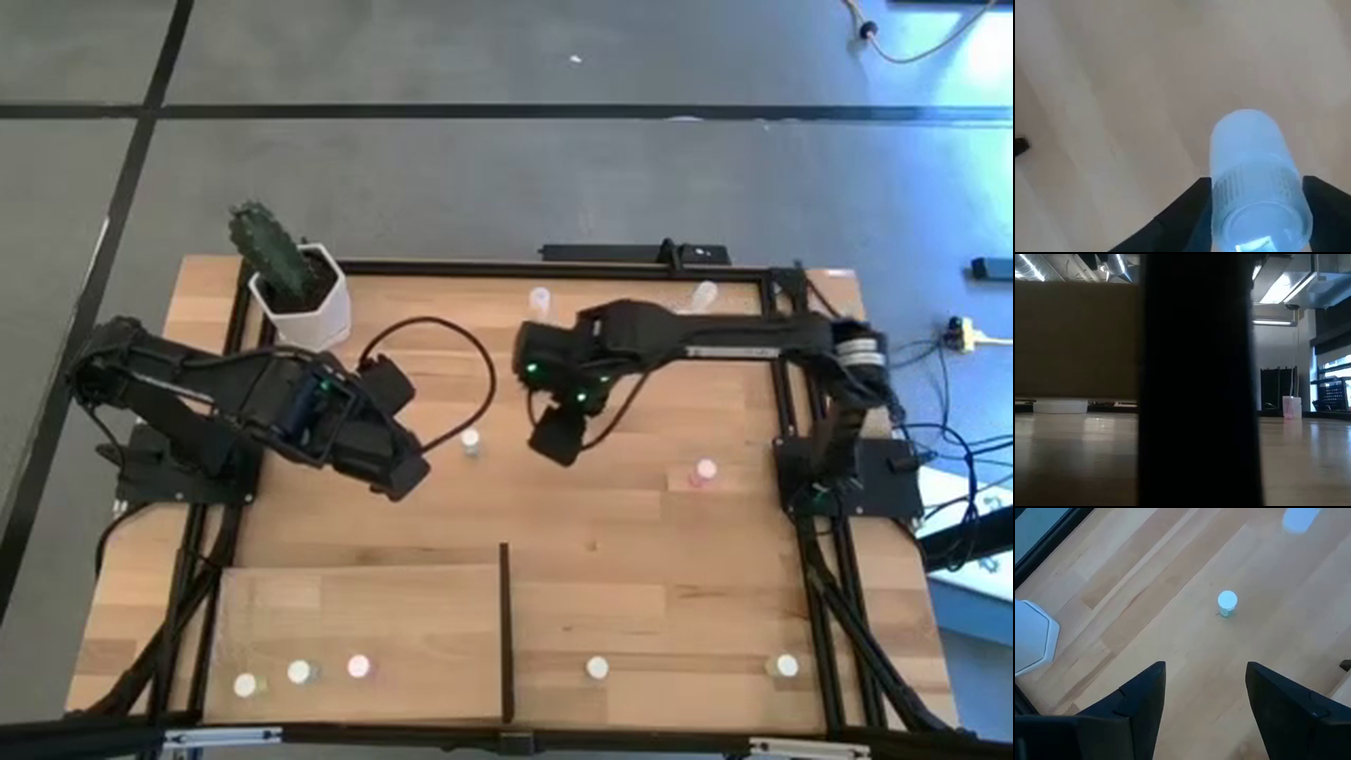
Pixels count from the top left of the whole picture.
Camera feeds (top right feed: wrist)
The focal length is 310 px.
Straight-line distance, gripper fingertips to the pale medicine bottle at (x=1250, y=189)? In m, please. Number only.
0.017

